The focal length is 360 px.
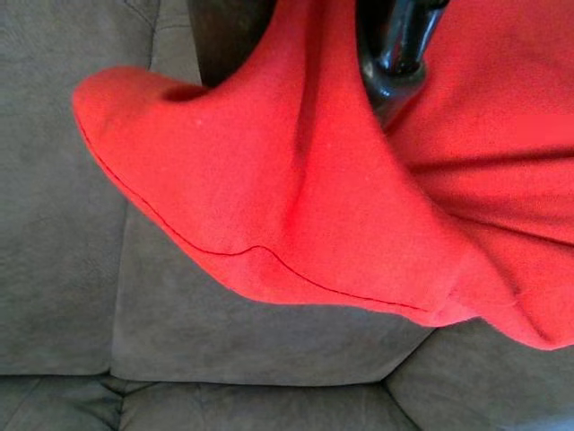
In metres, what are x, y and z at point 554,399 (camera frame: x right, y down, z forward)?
(0.364, 0.256, 0.482)

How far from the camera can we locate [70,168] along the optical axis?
0.32 m

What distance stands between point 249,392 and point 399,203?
590mm

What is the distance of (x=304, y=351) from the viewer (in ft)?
1.70

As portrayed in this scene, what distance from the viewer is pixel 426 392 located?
598 mm

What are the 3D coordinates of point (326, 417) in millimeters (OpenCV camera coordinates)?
(62, 338, 582)

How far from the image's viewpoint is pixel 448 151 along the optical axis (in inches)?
3.78

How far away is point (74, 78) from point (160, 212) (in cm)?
28.8

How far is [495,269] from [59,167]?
351 millimetres

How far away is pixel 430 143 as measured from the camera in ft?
0.32

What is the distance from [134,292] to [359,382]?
1.394ft

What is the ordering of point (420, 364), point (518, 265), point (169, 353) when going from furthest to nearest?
1. point (420, 364)
2. point (169, 353)
3. point (518, 265)

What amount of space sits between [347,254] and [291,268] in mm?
13

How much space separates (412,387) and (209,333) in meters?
0.39

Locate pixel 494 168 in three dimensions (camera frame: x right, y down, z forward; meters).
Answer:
(0.057, -0.012, 0.097)

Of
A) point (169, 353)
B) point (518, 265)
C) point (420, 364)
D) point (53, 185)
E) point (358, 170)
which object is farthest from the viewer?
point (420, 364)

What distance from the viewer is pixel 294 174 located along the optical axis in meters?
0.07

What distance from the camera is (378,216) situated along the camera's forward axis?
0.07 metres

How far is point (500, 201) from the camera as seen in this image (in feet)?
0.32

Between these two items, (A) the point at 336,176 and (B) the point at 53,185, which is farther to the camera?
(B) the point at 53,185

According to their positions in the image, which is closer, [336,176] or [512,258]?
[336,176]

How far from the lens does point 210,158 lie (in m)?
0.06
